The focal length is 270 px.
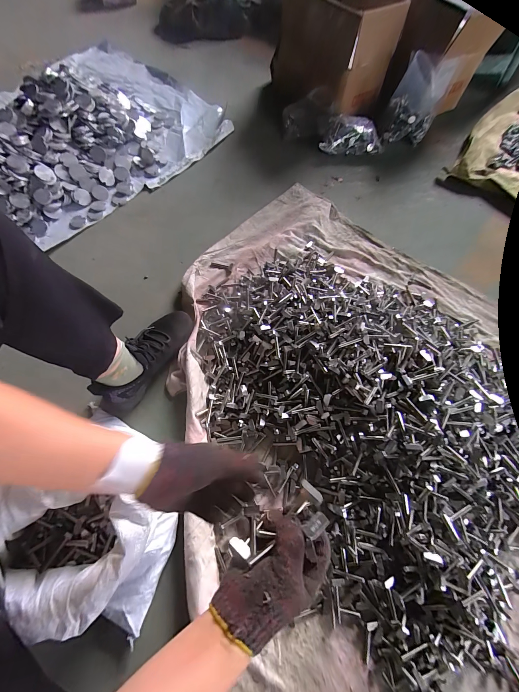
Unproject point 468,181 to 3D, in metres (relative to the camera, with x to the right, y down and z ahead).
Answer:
(0.691, -0.543, 0.900)

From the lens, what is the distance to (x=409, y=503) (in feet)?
1.537

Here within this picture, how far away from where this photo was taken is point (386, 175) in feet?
2.893

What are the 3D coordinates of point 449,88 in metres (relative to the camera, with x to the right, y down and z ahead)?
(0.598, -0.812, 0.857)

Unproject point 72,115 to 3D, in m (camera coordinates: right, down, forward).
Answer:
(-0.521, -0.642, 0.757)

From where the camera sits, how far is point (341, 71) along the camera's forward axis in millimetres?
833

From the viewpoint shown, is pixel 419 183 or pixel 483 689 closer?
pixel 483 689

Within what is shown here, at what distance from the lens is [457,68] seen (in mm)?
809

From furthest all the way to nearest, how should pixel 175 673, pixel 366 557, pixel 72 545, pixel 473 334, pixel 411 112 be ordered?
1. pixel 411 112
2. pixel 473 334
3. pixel 366 557
4. pixel 72 545
5. pixel 175 673

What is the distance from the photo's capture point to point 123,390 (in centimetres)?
51.8

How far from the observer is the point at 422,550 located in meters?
0.438

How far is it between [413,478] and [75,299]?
0.609 metres

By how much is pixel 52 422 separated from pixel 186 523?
0.335 m

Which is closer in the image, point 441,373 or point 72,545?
point 72,545

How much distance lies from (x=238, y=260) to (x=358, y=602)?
29.18 inches

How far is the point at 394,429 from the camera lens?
1.653ft

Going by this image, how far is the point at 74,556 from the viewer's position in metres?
0.413

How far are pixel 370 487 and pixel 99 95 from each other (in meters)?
1.222

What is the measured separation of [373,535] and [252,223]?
0.773m

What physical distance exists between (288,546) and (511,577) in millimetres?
512

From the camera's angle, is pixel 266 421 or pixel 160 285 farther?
pixel 160 285

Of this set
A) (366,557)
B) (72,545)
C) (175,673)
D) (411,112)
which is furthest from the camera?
(411,112)

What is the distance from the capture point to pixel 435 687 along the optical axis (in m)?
0.413
